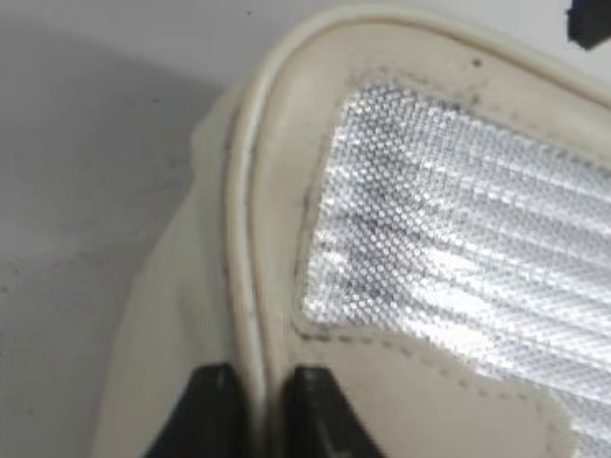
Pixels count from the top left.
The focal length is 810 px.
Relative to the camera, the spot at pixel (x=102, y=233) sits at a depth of 200 millimeters.
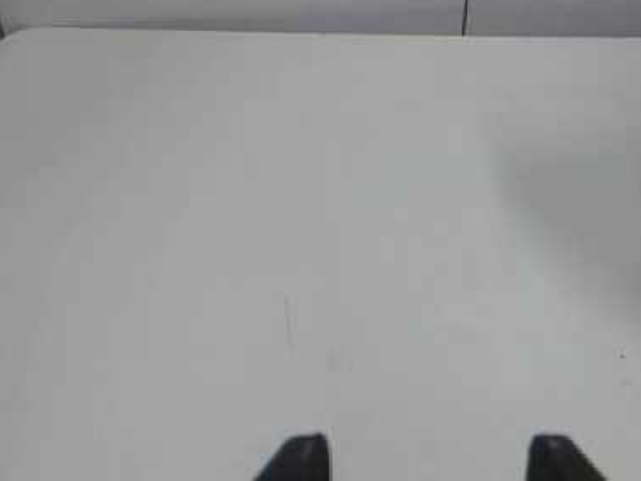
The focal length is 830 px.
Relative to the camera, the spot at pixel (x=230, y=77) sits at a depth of 607 millimeters.
